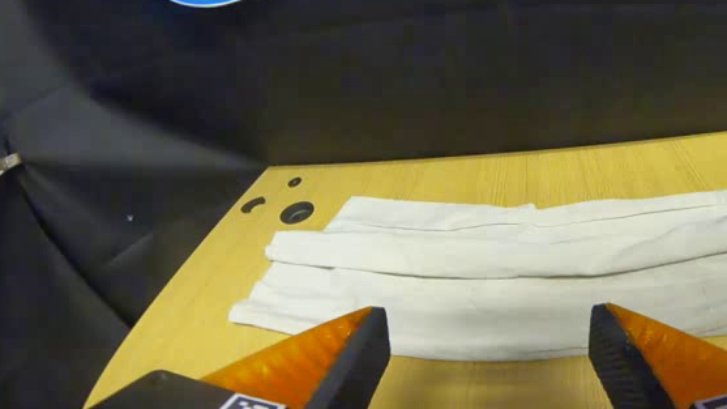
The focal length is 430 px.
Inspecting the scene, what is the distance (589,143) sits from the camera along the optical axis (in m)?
0.51

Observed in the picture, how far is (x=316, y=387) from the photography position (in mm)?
109

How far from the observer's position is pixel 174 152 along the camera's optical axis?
28.65 inches

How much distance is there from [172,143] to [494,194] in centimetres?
57.2

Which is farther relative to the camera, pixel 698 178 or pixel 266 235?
pixel 266 235

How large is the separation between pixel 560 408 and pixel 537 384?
0.03 m

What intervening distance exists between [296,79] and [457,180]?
27.3 cm

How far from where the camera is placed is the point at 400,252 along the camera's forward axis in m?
0.47

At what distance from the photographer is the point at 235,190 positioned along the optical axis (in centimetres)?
78.1

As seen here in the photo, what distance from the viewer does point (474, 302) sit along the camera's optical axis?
38.3cm

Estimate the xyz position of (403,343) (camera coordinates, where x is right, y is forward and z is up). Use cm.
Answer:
(3.0, 37.6, -14.9)

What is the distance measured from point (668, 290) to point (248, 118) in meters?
0.61

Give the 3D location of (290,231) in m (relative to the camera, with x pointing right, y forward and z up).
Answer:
(-0.100, 0.562, -0.044)

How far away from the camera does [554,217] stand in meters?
0.43

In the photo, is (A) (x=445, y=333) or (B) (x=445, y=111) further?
(B) (x=445, y=111)

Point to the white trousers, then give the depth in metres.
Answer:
[591, 263], 0.363 metres

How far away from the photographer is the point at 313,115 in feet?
1.96

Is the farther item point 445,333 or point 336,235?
point 336,235
